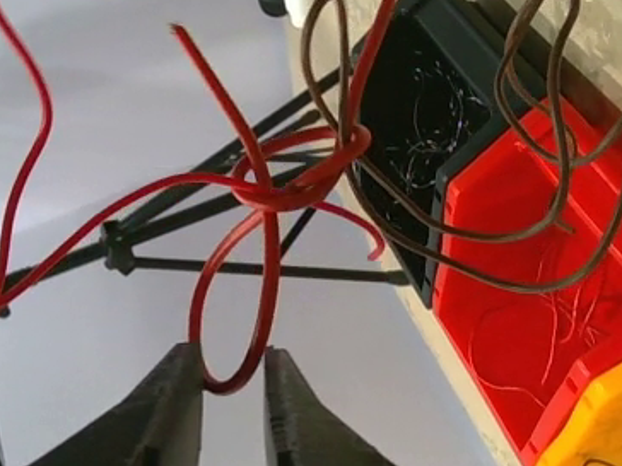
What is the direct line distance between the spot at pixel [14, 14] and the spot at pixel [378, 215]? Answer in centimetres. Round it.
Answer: 53 cm
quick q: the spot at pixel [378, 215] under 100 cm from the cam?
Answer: yep
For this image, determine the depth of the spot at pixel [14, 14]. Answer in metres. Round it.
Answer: 0.76 m
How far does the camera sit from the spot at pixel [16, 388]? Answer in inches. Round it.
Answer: 34 in
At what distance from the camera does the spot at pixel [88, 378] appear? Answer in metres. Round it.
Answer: 0.86 m
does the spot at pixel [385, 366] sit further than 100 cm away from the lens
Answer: nope
